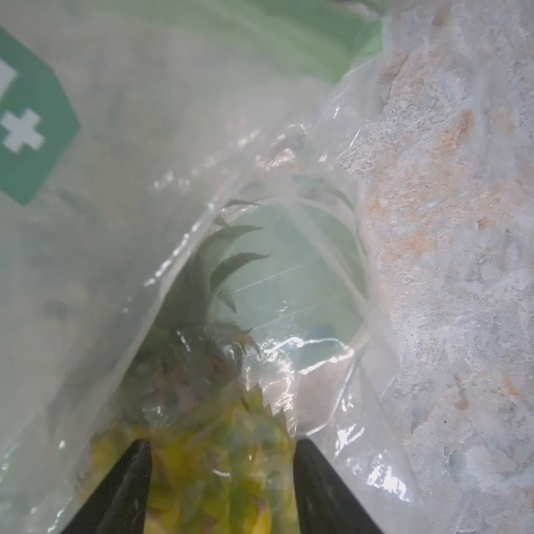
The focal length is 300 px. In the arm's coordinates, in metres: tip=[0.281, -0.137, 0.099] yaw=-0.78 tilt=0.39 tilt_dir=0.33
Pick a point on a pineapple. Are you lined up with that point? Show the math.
Pineapple: at (217, 488)
Where the gripper would land: (199, 352)
Gap right in the image ~ -0.001 m
Gap up in the image ~ -0.014 m
Image right, in the arm's axes = (cos(yaw), sin(yaw)) = (cos(-0.78), sin(-0.78)) = (0.711, -0.703)
Image up, in the arm's axes = (-sin(yaw), cos(yaw)) = (0.703, 0.711)
Move = gap right * image right + gap up * image up = -0.001 * (0.711, -0.703) + (-0.014) * (0.703, 0.711) = (-0.011, -0.009) m
Target = tip + move = (0.281, -0.137) + (-0.011, -0.009) = (0.270, -0.146) m
Distance to move = sqrt((-0.011)**2 + (-0.009)**2) = 0.014 m
Lined up (within 0.02 m)? 0.014 < 0.02, so yes
